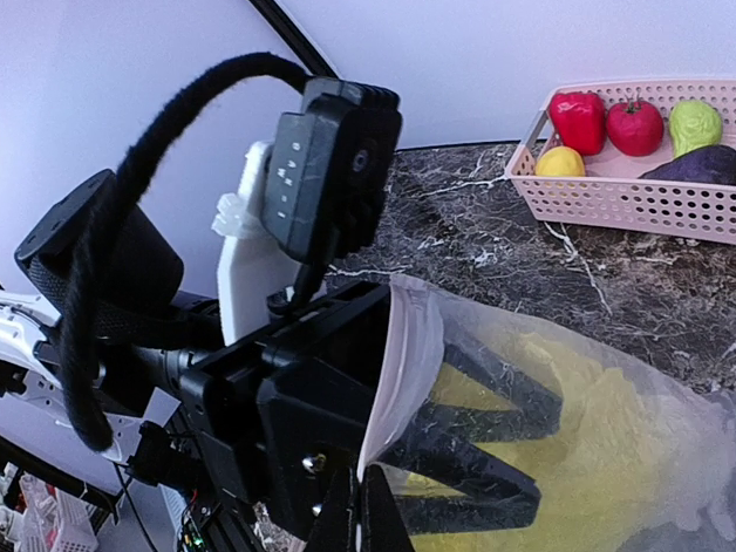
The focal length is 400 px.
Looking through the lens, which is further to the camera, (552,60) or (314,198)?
(552,60)

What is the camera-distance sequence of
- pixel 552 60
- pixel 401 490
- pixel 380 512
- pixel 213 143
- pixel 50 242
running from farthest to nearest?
pixel 213 143, pixel 552 60, pixel 50 242, pixel 401 490, pixel 380 512

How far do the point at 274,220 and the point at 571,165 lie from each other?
42.9 cm

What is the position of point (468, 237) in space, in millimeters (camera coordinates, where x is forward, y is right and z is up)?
(546, 139, 54)

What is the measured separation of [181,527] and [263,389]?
0.594 m

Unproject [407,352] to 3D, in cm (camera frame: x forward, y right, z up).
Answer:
(11.3, 1.1, -2.2)

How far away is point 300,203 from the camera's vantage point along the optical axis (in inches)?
4.15

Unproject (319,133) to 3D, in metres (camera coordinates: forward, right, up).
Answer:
(0.095, -0.012, 0.036)

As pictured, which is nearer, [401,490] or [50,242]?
[401,490]

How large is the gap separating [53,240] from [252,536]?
1.500 ft

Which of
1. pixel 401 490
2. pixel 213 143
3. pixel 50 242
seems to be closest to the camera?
pixel 401 490

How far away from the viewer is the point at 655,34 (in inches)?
13.33

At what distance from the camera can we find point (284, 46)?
74.5 centimetres

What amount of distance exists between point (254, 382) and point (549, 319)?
0.355 metres

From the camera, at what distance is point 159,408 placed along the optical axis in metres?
0.713

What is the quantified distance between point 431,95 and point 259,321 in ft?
2.213

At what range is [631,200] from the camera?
34.8cm

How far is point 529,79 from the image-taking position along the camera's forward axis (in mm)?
528

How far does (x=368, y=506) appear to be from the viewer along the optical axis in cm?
7.2

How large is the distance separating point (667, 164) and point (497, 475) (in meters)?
0.401

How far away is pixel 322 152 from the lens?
9.7 centimetres

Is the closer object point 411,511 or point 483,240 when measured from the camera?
point 411,511

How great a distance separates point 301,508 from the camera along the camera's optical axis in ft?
0.362
